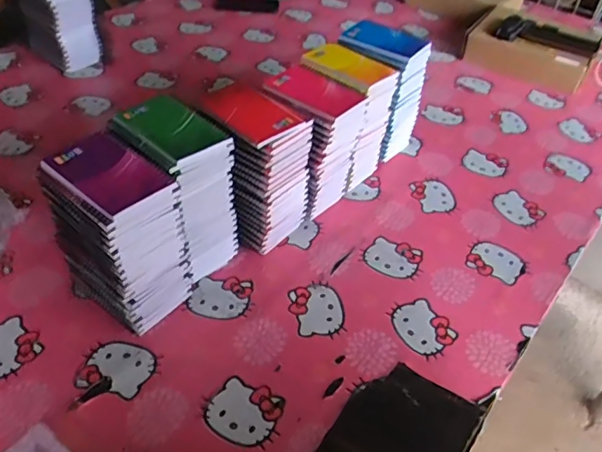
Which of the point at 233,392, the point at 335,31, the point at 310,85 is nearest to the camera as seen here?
the point at 233,392

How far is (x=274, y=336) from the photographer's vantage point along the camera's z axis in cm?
68.6

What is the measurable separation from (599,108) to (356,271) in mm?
869

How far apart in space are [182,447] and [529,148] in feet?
2.899

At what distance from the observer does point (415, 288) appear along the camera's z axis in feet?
2.503

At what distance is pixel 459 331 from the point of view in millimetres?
712

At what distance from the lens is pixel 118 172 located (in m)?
0.574

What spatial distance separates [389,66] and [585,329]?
5.371 ft

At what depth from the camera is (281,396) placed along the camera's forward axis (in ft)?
2.038

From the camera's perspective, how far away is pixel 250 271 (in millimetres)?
757

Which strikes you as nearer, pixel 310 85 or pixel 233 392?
pixel 233 392

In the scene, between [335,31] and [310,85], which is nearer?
[310,85]

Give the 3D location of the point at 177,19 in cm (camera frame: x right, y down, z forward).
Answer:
(-34.4, -57.8, 149.4)

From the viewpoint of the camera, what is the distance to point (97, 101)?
1069mm

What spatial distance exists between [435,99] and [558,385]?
1.149 metres

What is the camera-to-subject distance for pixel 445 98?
1201 millimetres

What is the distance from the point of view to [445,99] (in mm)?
1198

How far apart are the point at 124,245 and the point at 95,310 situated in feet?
0.573

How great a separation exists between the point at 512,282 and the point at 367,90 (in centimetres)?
35.8

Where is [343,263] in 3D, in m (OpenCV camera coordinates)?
(0.063, 0.055, 0.790)

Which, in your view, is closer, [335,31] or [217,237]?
[217,237]

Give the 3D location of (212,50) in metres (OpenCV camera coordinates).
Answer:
(-0.202, -0.401, 1.219)

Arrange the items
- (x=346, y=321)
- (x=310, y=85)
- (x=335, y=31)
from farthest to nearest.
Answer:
(x=335, y=31) → (x=310, y=85) → (x=346, y=321)
